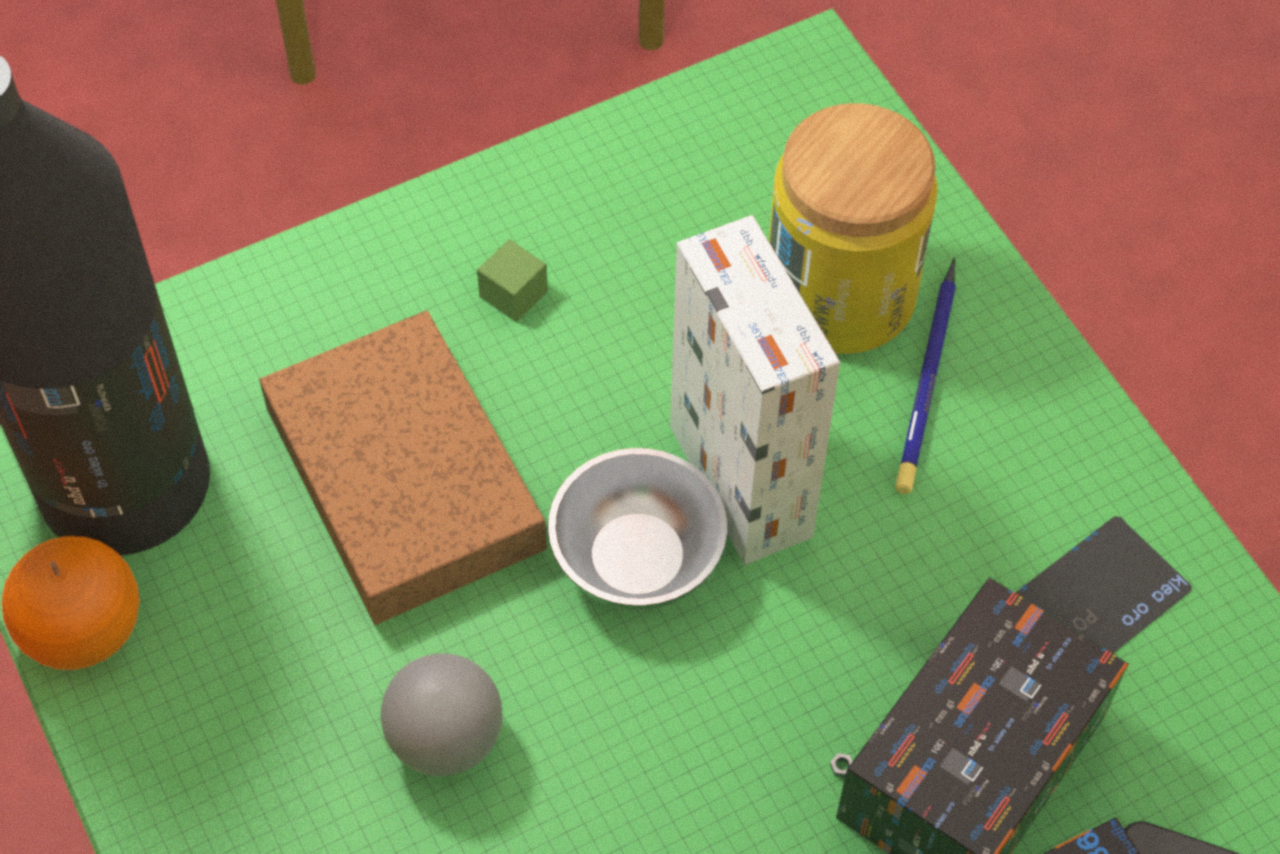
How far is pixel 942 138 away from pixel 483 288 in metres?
1.28

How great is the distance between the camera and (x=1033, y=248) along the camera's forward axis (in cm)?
229.3

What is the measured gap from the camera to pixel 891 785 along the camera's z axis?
38.76 inches

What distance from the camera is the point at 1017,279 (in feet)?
3.94

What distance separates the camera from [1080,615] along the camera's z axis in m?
1.09

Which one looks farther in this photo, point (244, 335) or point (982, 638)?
point (244, 335)

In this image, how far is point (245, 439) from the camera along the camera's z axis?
3.755 ft

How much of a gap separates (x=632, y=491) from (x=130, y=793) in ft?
0.93

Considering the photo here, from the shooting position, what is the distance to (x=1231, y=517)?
2.13m

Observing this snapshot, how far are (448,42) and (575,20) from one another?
14.2cm

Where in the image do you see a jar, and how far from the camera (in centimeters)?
(855, 220), 107.6 centimeters

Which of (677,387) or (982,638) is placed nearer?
(982,638)

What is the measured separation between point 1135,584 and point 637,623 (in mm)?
248

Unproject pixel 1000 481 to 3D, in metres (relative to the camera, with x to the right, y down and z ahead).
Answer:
(0.184, 0.028, 1.135)

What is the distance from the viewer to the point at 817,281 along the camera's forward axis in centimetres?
112.0

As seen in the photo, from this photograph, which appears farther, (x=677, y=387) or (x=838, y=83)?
(x=838, y=83)

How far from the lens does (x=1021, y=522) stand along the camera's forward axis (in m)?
1.12

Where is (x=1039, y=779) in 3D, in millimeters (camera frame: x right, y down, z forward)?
(177, 156, 987)
